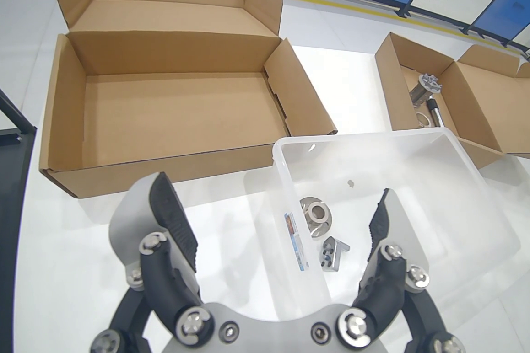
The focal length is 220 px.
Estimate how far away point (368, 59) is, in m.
0.532
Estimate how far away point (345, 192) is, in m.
0.345
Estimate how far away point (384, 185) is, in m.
0.371
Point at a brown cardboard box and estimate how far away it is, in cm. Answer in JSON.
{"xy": [175, 74], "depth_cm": 36.5}
